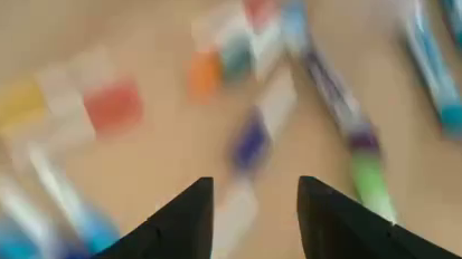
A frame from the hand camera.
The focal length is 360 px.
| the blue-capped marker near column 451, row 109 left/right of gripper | right |
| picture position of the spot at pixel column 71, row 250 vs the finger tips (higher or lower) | lower |
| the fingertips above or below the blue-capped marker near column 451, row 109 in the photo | below |
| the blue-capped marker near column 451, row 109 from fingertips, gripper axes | right: 17.0 cm, then down: 2.2 cm, then forward: 16.5 cm |
